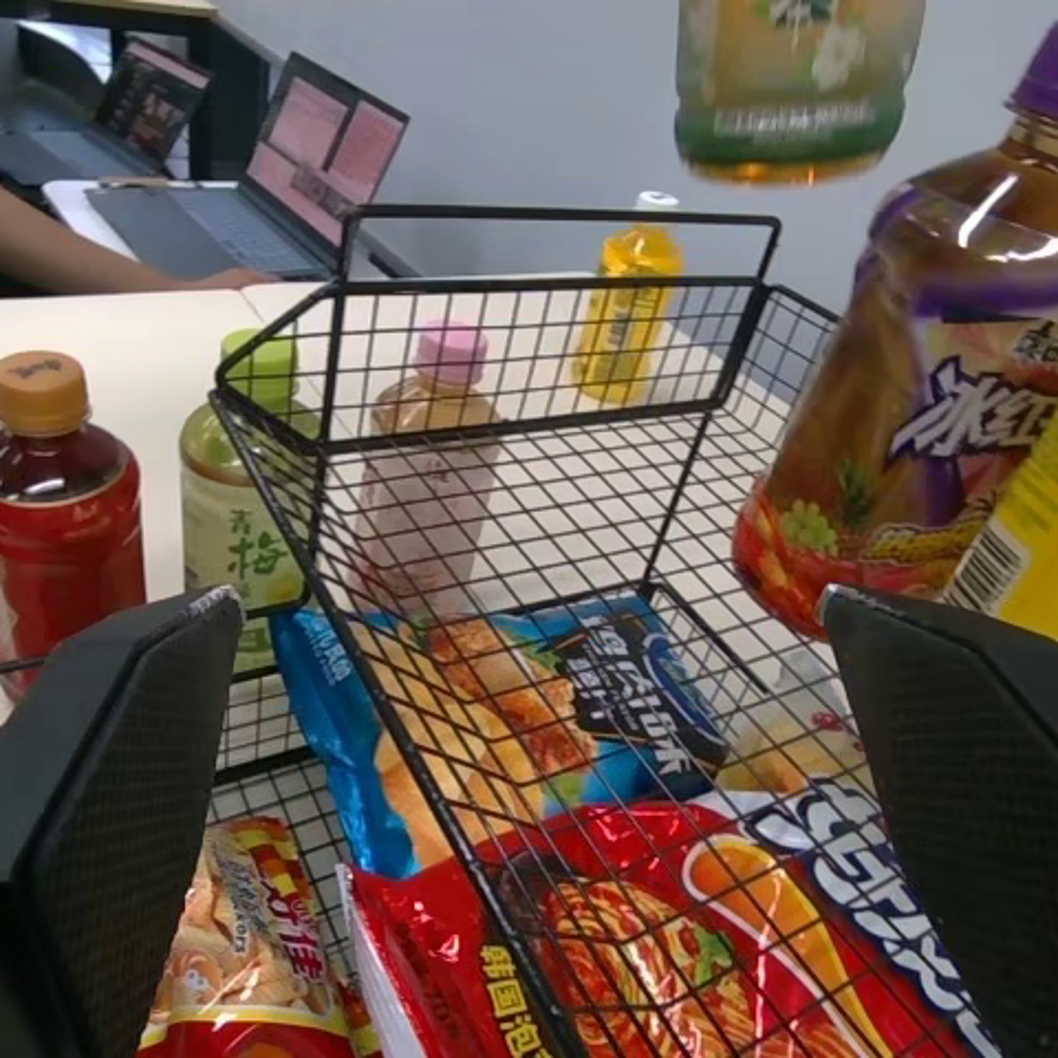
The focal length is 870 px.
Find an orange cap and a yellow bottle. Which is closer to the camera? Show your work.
Orange cap: pixel (38, 386), depth ≈ 27.6 cm
Yellow bottle: pixel (611, 364), depth ≈ 66.4 cm
Depths: 27.6 < 66.4
Answer: orange cap
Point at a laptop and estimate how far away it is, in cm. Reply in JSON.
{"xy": [327, 142], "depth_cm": 114.7}
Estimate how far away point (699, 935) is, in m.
0.232
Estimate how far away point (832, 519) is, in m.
0.220
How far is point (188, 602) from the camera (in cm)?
8.9
